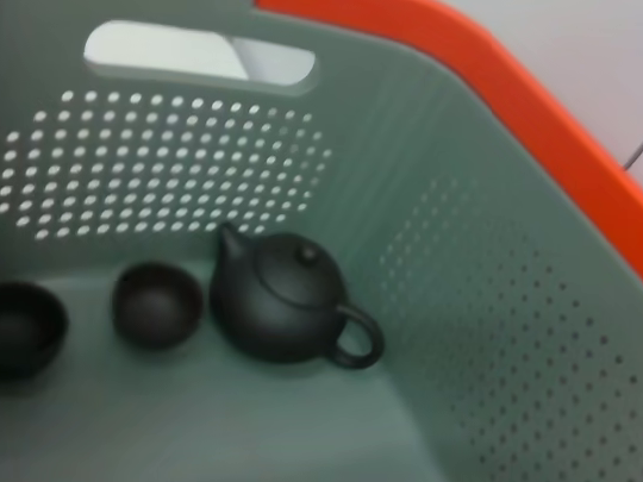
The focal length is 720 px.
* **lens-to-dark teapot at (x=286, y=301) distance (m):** 0.401
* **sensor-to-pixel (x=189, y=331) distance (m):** 0.402
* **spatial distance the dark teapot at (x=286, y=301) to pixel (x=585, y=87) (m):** 0.208
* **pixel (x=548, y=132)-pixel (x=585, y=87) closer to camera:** pixel (x=548, y=132)
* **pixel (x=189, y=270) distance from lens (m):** 0.438
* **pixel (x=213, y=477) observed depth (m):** 0.360
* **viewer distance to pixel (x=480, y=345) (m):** 0.392
